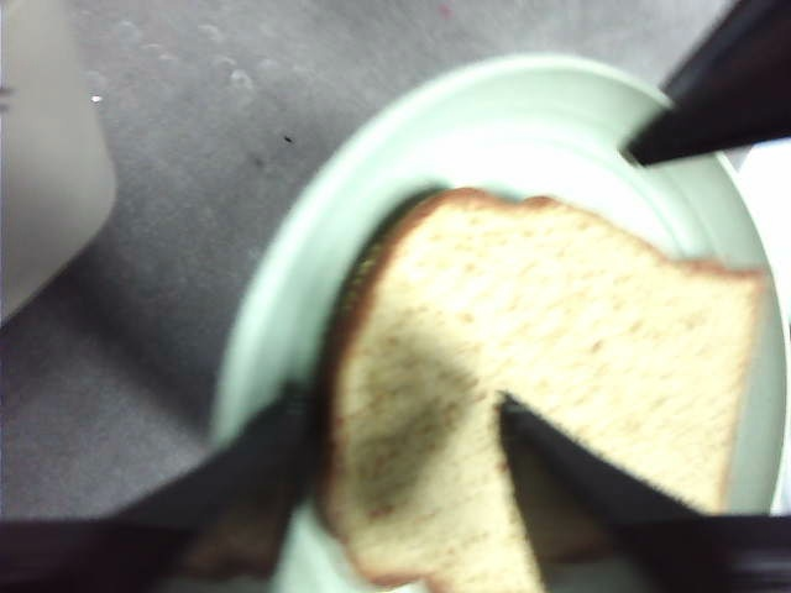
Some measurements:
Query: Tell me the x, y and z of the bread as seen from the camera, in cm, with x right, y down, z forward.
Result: (3.4, 0.1, 15.1)
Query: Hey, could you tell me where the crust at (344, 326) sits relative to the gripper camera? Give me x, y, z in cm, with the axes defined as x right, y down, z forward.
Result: (-1.4, 0.7, 13.2)
